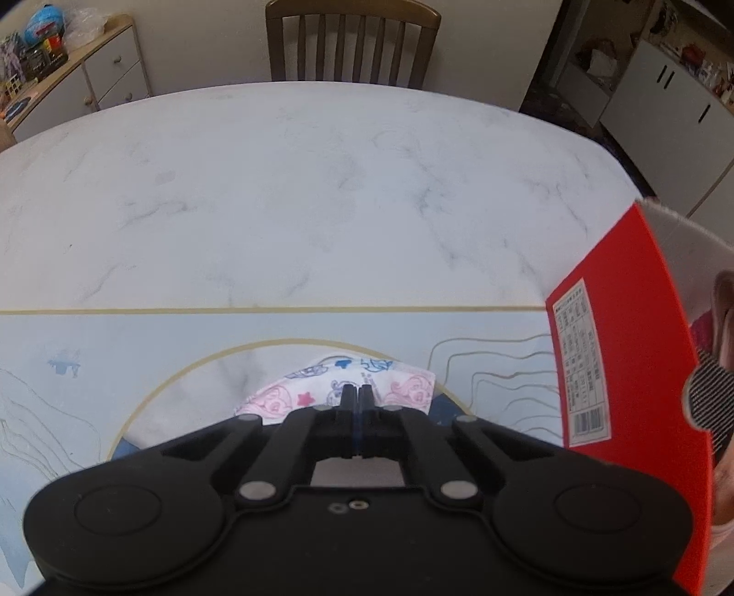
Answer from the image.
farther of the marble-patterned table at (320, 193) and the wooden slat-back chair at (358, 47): wooden slat-back chair
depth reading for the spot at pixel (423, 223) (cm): 24
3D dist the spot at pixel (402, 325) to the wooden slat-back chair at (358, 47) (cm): 91
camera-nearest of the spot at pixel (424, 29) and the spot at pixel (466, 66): spot at pixel (424, 29)
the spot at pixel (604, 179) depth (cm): 32
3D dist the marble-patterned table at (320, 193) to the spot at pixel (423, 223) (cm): 8
